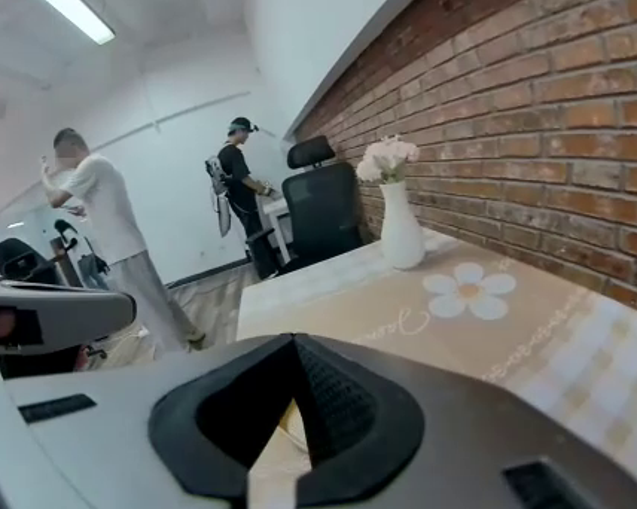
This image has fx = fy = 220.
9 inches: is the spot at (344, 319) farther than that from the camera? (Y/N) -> Y
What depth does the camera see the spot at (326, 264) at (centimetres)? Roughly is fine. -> 66
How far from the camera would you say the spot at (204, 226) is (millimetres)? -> 2606
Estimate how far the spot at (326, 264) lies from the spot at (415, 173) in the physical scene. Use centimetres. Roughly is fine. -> 53
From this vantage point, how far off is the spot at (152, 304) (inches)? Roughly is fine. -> 45
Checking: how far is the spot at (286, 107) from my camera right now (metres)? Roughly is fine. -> 1.73
